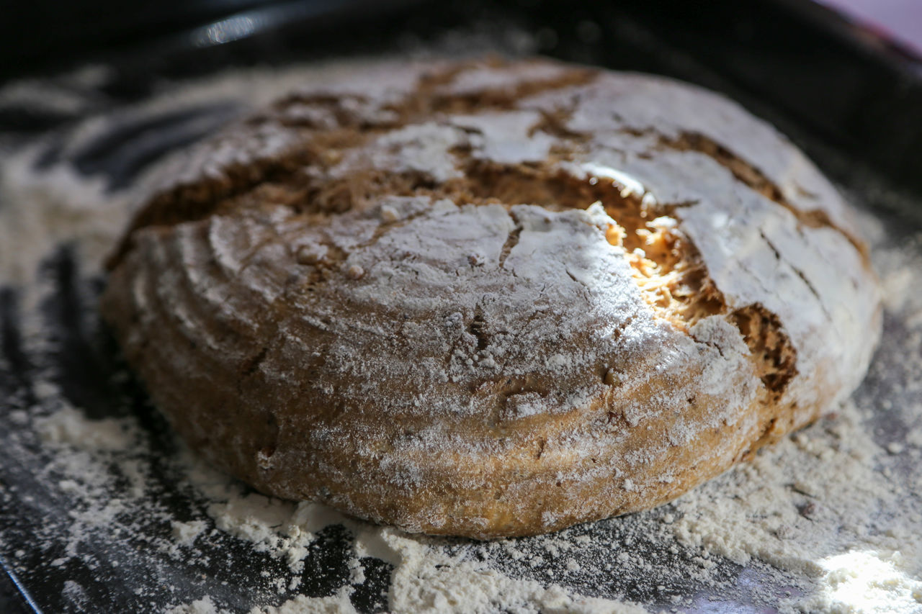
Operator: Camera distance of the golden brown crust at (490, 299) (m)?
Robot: 0.338 m
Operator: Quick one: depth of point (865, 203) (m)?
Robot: 0.488 m
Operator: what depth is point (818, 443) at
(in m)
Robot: 0.370 m
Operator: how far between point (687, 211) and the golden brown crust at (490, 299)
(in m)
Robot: 0.078 m
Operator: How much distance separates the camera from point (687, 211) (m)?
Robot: 0.369 m
